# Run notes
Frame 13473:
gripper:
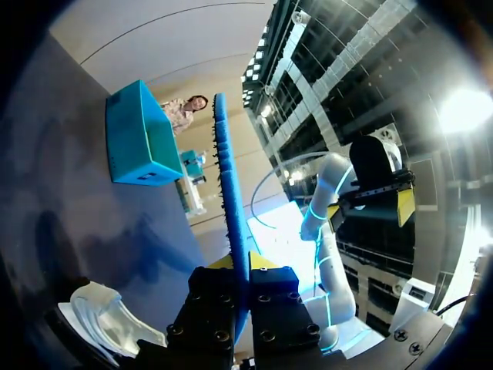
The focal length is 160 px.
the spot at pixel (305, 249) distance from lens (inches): 65.2
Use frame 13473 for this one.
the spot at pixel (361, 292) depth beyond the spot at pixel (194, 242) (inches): 119.6
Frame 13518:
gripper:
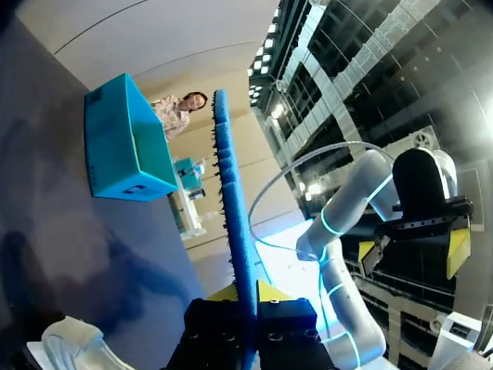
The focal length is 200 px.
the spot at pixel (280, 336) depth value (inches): 2.4
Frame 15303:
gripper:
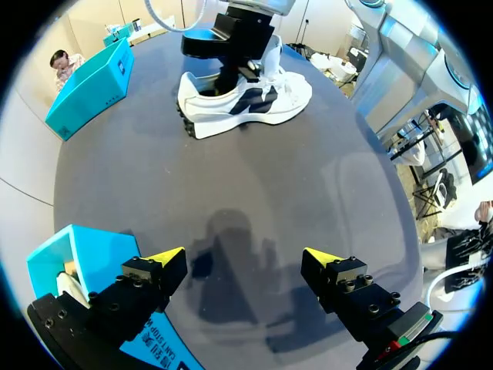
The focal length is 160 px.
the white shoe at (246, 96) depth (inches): 9.6
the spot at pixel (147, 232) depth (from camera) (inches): 9.2
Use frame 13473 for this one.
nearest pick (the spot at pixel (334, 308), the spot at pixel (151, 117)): spot at pixel (334, 308)
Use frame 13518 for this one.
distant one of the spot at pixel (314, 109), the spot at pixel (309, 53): spot at pixel (314, 109)
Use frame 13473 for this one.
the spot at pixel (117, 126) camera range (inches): 13.2
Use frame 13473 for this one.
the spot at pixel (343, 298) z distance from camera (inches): 14.2
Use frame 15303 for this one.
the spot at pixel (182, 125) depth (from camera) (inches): 12.0
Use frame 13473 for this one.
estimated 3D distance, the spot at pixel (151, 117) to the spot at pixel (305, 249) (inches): 72.2
